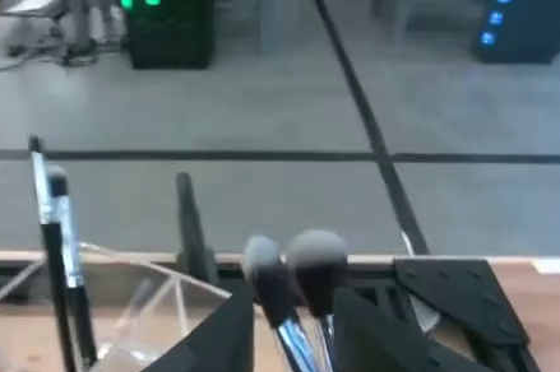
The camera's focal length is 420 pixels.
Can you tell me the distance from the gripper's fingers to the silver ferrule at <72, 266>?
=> 11.6 centimetres
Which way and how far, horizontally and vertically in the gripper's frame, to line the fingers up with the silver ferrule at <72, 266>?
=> 9.1 centimetres left, then 2.3 centimetres down
